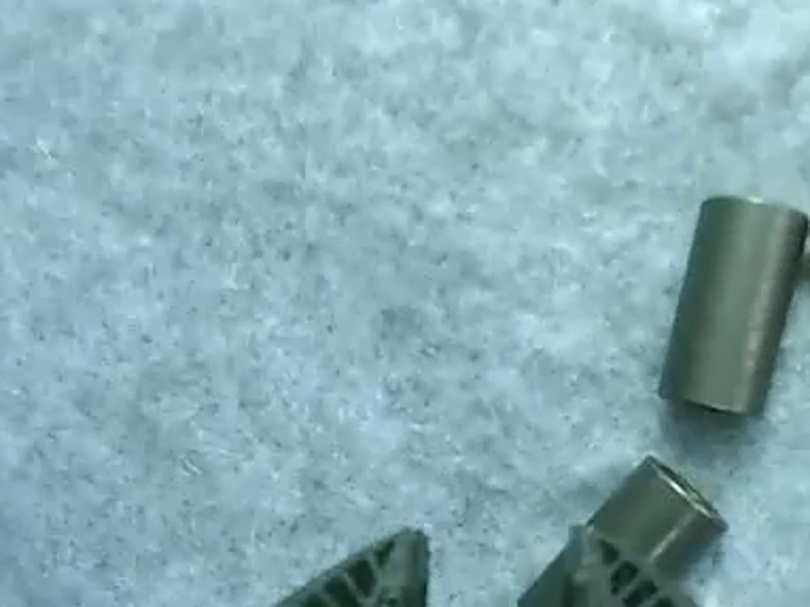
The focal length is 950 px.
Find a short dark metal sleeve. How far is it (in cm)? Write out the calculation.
Pixel: (741, 276)
Opposite edges: (709, 407), (758, 202)
Size in the image = √((758 - 709)² + (407 - 202)²) = 211 px
Real size ≈ 3.3 cm
Depth = focal length × real size / size in the image = 950 × 3.3 / 211 = 14.9 cm
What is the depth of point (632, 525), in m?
0.15
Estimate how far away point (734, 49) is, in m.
0.17
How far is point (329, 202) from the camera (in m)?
0.18
